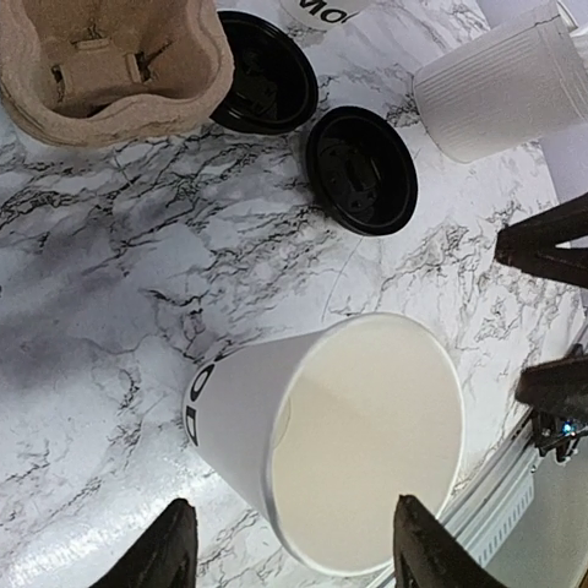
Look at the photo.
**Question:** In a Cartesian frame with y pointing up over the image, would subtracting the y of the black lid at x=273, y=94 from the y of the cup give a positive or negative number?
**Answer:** negative

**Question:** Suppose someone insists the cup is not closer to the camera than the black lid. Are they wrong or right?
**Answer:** wrong

